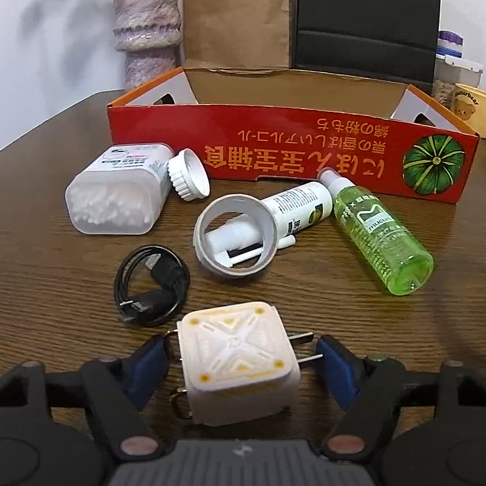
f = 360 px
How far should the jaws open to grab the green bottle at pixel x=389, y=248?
30 mm

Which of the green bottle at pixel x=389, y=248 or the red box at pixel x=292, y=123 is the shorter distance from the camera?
the green bottle

